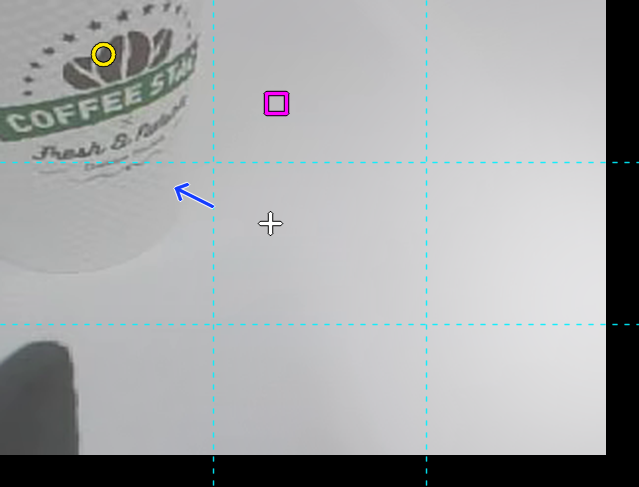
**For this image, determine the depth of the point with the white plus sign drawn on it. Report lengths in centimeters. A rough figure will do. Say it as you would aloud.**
Twenty-seven centimetres

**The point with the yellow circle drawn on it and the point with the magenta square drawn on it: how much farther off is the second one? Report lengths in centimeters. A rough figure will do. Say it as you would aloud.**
Eleven centimetres

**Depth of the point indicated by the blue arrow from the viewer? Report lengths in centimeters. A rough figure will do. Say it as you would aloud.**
Twenty-six centimetres

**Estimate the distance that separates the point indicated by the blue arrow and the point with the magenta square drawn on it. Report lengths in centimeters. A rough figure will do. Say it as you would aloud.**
Six centimetres

